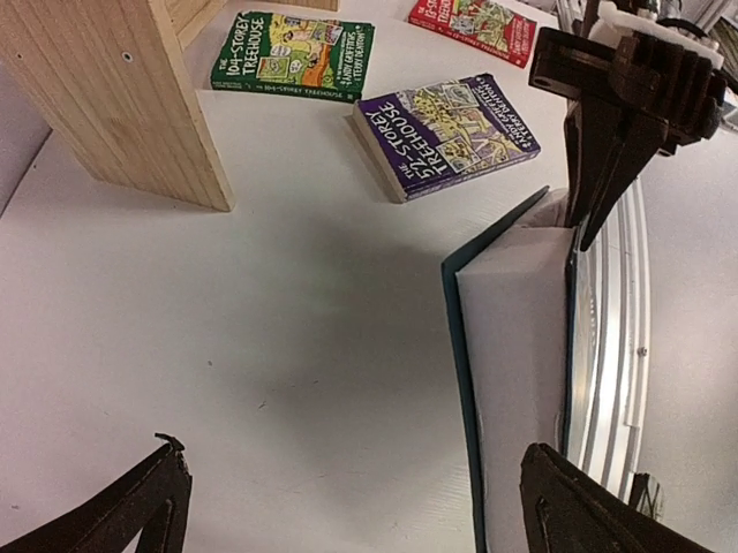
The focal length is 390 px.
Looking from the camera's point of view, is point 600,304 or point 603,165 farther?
point 600,304

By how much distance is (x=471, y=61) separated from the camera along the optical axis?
1.669 ft

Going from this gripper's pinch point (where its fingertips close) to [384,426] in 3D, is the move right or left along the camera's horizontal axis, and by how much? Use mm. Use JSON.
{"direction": "right", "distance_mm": 24}

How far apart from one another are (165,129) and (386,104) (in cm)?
25.6

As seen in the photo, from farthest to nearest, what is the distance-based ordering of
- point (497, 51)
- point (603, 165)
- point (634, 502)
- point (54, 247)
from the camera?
point (497, 51) > point (54, 247) > point (634, 502) > point (603, 165)

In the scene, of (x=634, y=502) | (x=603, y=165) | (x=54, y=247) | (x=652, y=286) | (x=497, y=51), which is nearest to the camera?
(x=603, y=165)

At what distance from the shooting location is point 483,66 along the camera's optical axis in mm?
508

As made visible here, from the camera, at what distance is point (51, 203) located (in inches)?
15.14

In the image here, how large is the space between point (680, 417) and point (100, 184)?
755mm

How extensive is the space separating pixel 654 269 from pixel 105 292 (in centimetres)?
64.4

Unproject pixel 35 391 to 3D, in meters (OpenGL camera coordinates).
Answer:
(-0.347, -0.130, -0.309)

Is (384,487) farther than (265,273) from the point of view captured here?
No

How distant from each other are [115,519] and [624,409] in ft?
1.466

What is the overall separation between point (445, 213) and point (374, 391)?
0.199m

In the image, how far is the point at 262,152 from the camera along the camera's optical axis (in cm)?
42.3

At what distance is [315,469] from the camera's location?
316mm

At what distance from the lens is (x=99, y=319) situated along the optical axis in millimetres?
344

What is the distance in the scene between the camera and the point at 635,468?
0.314m

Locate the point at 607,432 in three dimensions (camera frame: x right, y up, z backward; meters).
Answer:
(0.259, -0.169, -0.329)

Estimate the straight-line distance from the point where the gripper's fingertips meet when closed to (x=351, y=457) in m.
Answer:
0.256

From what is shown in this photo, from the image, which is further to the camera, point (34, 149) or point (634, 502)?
point (34, 149)

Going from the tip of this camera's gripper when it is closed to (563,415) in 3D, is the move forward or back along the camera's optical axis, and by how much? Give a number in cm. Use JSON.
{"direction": "forward", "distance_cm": 2.5}

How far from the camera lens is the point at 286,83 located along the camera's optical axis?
43.7 cm

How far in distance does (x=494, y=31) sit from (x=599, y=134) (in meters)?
0.493

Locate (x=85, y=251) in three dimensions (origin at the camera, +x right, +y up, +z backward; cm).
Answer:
(-30.5, 2.1, -36.8)

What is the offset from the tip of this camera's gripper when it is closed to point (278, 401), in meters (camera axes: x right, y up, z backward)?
(-0.071, -0.065, -0.242)

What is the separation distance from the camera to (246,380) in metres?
0.339
